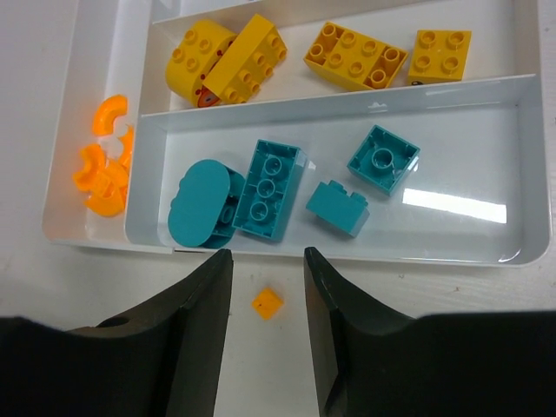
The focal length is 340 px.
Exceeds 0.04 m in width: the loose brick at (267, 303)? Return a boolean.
false
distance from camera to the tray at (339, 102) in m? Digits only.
0.224
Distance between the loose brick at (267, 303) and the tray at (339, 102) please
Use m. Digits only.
0.144
